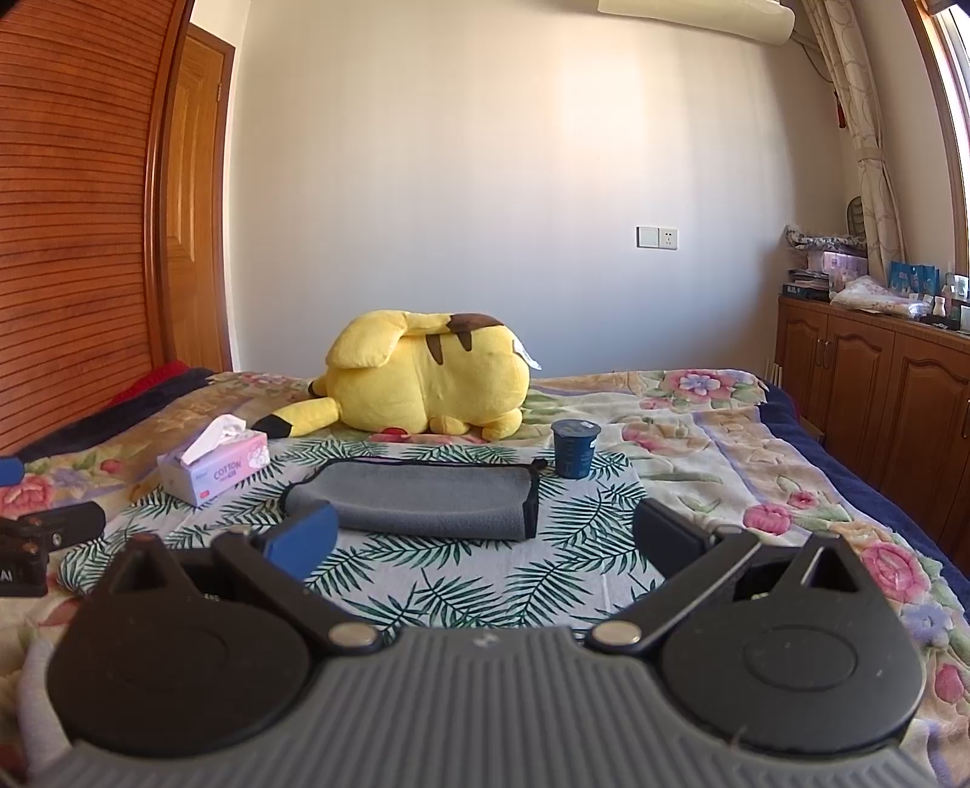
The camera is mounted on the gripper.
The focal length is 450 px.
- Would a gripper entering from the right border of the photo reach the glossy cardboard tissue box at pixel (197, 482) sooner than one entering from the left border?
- No
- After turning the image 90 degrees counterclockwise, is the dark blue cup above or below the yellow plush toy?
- Above
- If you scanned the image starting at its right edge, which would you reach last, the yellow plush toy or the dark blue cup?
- The yellow plush toy
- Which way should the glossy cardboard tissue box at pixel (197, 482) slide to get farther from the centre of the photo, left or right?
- Left
